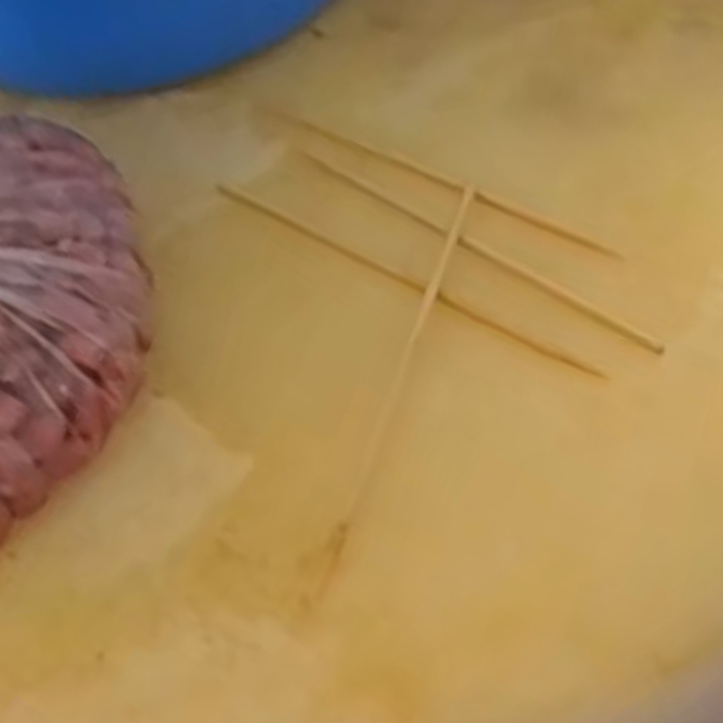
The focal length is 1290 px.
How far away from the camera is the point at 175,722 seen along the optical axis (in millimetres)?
267

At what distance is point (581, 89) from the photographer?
1.314 ft

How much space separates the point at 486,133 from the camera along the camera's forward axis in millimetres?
390

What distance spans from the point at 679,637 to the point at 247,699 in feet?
0.286

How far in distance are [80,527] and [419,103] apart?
0.177 m

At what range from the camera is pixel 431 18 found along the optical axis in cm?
44.4

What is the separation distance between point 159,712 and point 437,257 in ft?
0.461

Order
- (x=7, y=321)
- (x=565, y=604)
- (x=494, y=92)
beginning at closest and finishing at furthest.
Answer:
(x=565, y=604) → (x=7, y=321) → (x=494, y=92)

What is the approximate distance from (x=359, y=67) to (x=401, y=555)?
0.205 meters

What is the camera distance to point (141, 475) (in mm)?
317

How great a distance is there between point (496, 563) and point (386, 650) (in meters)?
0.029

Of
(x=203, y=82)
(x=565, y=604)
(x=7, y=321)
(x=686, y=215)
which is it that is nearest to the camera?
(x=565, y=604)

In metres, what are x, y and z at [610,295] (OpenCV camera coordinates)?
(0.064, -0.017, 0.331)

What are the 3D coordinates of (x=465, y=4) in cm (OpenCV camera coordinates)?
(3.7, -12.7, 44.9)

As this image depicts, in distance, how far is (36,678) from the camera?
0.277 metres

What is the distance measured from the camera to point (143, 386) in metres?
0.333

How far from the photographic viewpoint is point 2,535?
304 mm

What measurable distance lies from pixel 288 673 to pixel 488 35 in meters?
0.244

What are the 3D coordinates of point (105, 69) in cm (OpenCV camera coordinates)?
(-9.0, -10.2, 44.7)

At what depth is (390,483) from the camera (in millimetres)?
295

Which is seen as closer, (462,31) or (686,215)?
(686,215)

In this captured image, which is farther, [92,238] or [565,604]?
[92,238]

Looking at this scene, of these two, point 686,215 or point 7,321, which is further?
point 686,215
